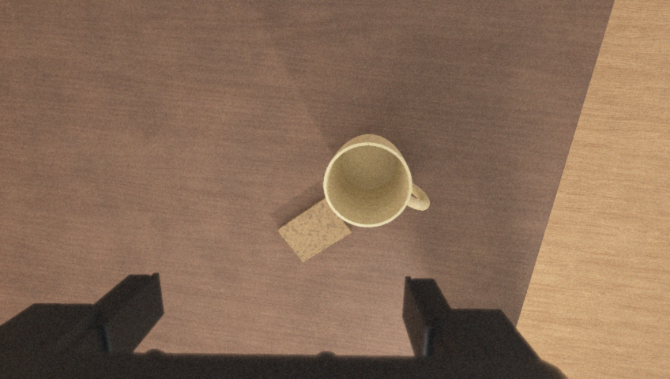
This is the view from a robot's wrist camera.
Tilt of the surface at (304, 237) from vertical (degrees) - 90°
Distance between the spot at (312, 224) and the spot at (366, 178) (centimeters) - 9 cm
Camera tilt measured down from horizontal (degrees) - 72°
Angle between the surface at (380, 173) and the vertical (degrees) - 90°
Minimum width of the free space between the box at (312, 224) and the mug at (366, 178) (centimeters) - 3 cm
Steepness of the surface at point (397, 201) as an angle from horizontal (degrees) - 89°
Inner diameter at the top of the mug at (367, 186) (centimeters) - 8 cm
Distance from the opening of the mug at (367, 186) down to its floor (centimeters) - 10 cm
